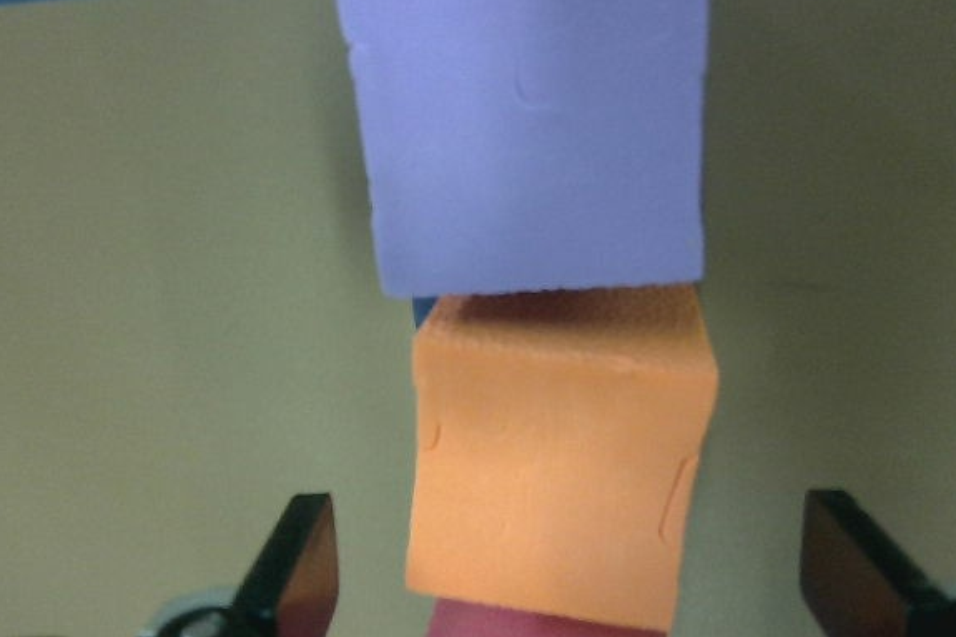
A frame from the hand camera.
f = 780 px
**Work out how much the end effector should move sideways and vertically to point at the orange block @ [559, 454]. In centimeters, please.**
left 0.2 and up 1.1

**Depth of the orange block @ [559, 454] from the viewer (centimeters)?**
15.6

